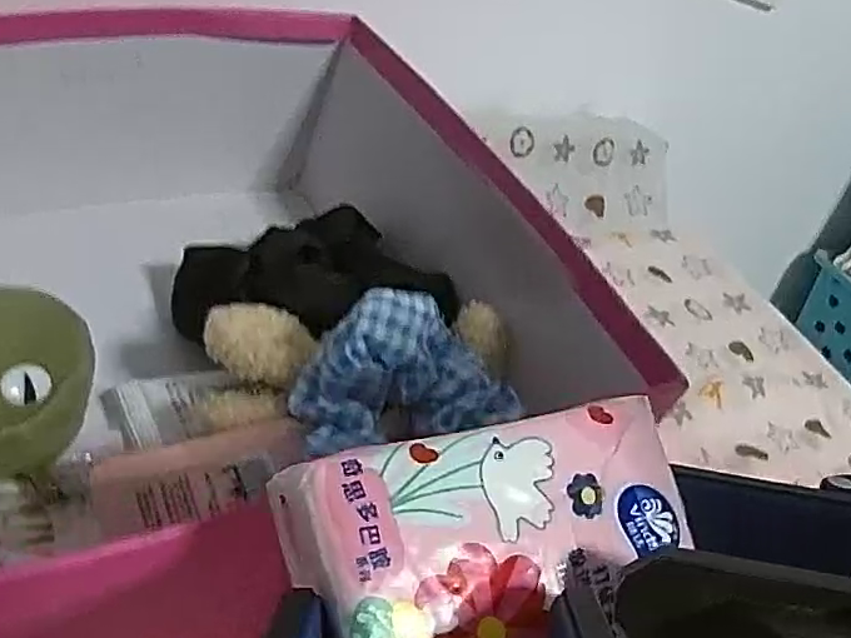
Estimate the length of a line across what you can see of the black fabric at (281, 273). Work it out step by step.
True span ≈ 9.4 cm
Edge pixels: (174, 282), (406, 264)
Span in pixels = sqrt((406 - 174)^2 + (282 - 264)^2) = 233 px
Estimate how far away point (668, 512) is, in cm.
14.0
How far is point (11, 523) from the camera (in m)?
0.212
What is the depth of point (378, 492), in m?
0.120
